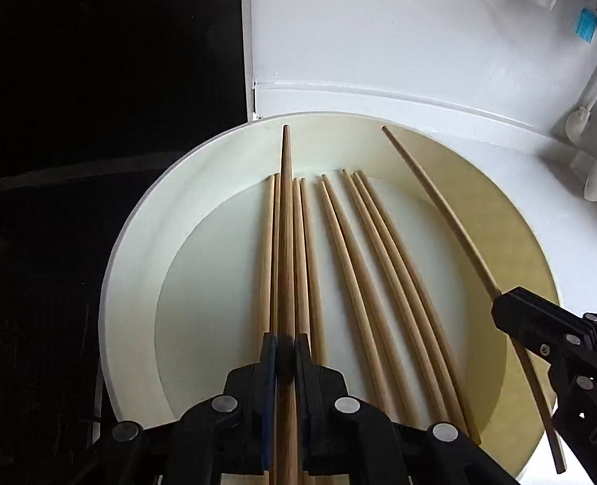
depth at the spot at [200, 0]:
0.17 metres
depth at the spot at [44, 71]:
0.19 metres
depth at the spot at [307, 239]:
0.23 metres
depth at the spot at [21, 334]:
0.16 metres
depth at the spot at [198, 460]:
0.05 metres
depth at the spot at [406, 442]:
0.07 metres
